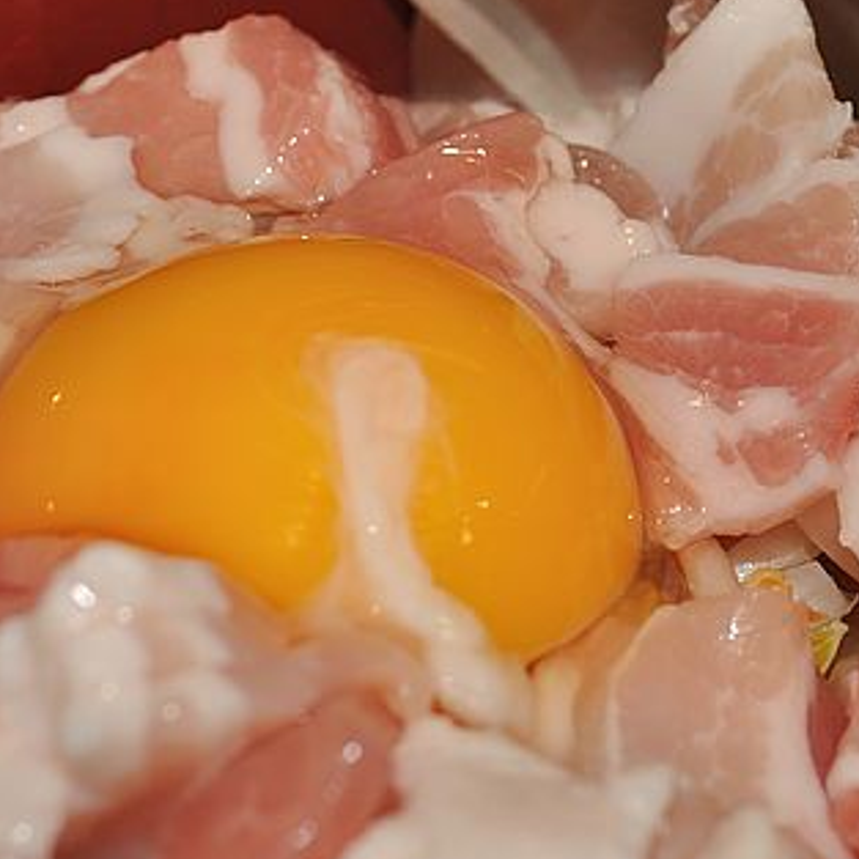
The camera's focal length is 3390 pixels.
the depth at point x=297, y=574?
1) 39.5 cm
2) 21.7 cm
3) 6.5 cm
4) 11.9 cm
2
the depth at the raw egg yolk at x=264, y=429?
1) 21.9 cm
2) 14.6 cm
3) 33.0 cm
1
the depth at point x=336, y=130?
1) 51.1 cm
2) 25.2 cm
3) 35.9 cm
4) 17.6 cm
2
